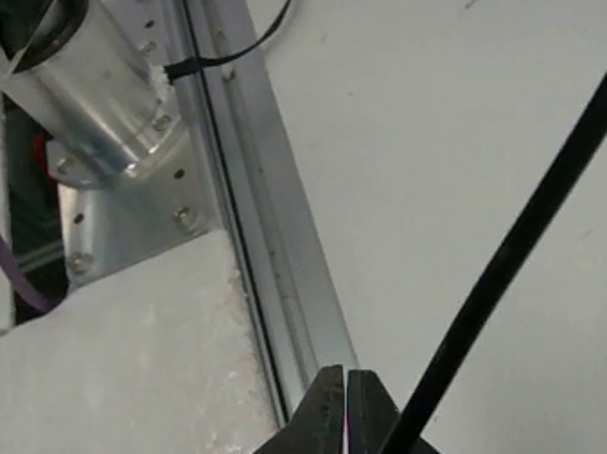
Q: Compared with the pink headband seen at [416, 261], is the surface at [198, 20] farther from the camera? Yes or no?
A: pink headband not visible
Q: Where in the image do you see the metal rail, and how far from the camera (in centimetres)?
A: [245, 196], 36.2 centimeters
